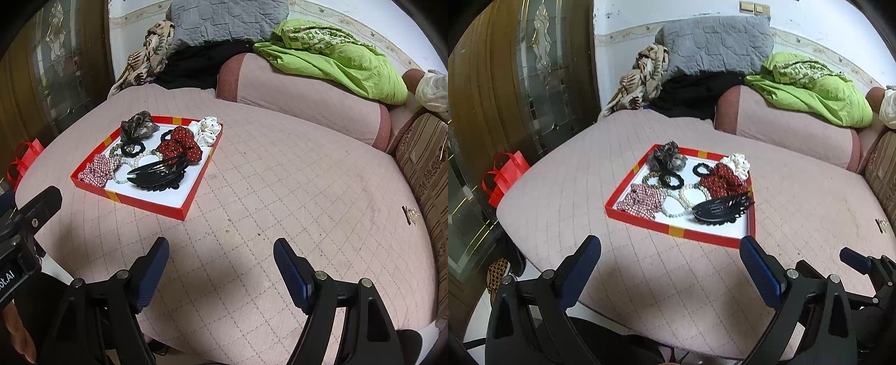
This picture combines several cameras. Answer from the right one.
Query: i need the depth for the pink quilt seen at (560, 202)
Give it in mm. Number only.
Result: 337
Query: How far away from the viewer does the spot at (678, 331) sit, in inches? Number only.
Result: 6.7
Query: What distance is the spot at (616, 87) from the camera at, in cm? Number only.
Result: 109.0
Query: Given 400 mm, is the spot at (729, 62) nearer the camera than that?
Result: No
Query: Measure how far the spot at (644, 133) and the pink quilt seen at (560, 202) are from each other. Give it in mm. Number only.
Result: 401
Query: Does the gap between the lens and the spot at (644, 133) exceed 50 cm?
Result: Yes
